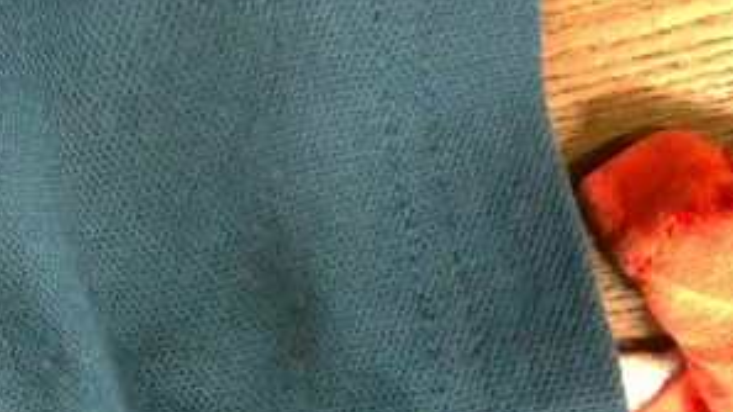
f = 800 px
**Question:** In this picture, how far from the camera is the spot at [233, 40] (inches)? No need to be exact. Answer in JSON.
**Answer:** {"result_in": 4}

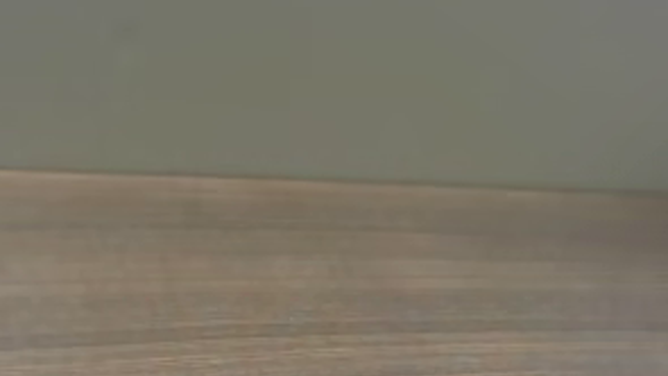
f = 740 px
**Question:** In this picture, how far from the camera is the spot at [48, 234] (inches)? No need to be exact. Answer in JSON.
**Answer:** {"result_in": 19}

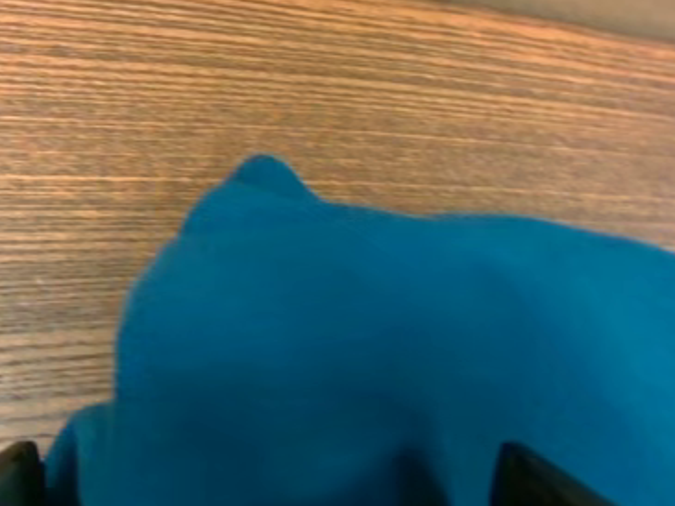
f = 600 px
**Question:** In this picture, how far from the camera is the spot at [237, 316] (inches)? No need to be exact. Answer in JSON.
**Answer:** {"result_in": 5}

